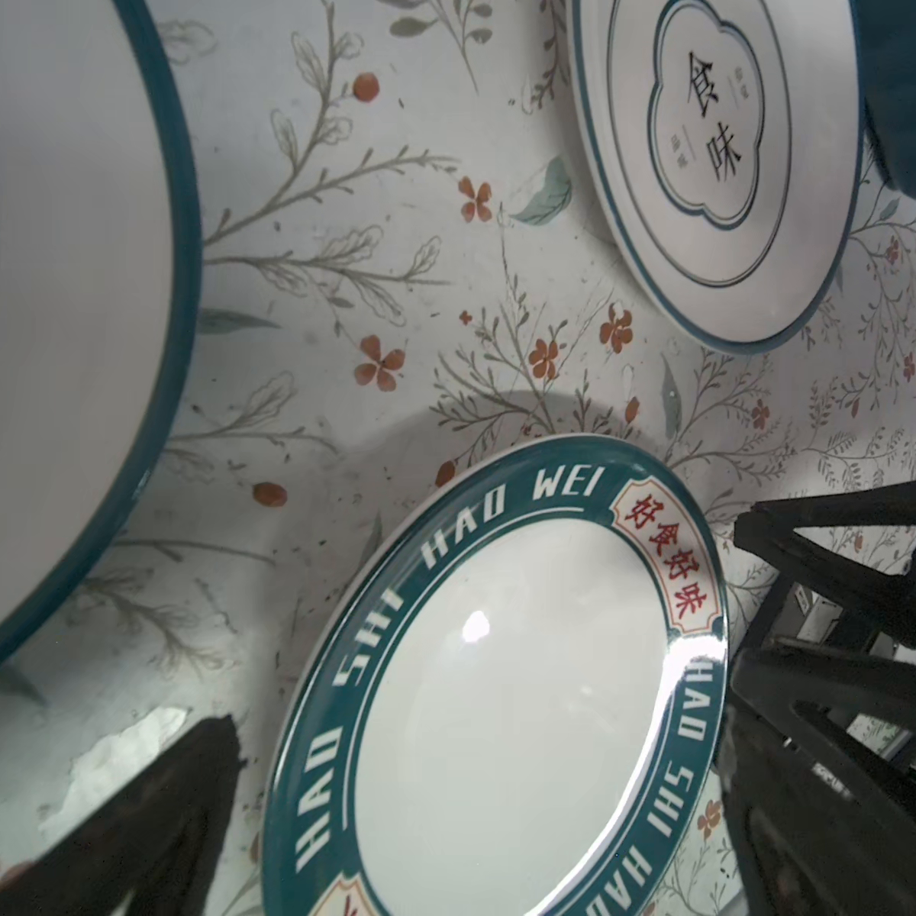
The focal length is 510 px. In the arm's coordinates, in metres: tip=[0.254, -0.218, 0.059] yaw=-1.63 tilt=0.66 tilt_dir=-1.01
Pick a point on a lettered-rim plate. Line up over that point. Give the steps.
Lettered-rim plate: at (314, 882)
Spot straight below the gripper: (375, 648)
Offset right in the picture ≈ -0.018 m
Offset up in the picture ≈ -0.052 m
Picture right, in the arm's axes = (cos(yaw), sin(yaw)) = (cos(-1.63), sin(-1.63)) = (-0.059, -0.998)
Picture up, in the arm's axes = (-sin(yaw), cos(yaw)) = (0.998, -0.059)
Move = offset right × picture right + offset up × picture up = -0.018 × (-0.059, -0.998) + (-0.052) × (0.998, -0.059) = (-0.051, 0.021) m
New position = tip + move = (0.254, -0.218) + (-0.051, 0.021) = (0.203, -0.197) m
Distance to move = √((-0.051)² + 0.021²) = 0.055 m
Already lined up (within 0.02 m)? 0.055 ≥ 0.02, so no
